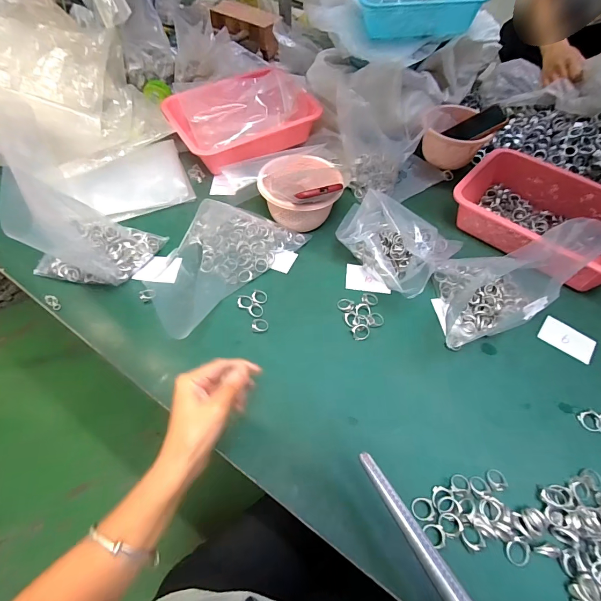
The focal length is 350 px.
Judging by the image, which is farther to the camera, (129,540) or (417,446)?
(417,446)

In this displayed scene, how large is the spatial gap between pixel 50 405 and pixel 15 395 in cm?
11.6

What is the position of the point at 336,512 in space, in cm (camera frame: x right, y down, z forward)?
(4.2, 24.8, 41.5)

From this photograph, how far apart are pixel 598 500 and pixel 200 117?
92.5 centimetres

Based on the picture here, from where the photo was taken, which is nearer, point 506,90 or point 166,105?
point 166,105

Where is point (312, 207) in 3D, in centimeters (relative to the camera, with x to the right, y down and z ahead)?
(2.0, -15.7, 59.8)

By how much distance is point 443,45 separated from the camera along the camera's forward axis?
0.807 meters

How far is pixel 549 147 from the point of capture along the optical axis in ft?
2.542

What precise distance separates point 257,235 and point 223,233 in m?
0.061

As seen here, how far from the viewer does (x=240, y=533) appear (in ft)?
1.598

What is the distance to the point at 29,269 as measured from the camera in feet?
1.942

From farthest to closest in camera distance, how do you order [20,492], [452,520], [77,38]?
1. [20,492]
2. [77,38]
3. [452,520]

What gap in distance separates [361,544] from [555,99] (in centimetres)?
97.5

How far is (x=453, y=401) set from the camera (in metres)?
0.491

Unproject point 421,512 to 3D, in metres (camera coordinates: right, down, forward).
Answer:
(0.138, 0.241, 0.405)

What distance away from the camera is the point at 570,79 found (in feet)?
2.609

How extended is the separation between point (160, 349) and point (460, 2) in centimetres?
94.6

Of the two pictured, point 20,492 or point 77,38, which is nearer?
point 77,38

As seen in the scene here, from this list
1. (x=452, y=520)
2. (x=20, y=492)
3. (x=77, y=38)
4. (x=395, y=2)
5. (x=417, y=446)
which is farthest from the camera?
(x=20, y=492)

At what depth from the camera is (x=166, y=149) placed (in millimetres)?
764

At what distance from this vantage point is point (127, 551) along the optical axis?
29.2 cm

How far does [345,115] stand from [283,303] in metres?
0.332

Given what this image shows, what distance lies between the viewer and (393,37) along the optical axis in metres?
0.766
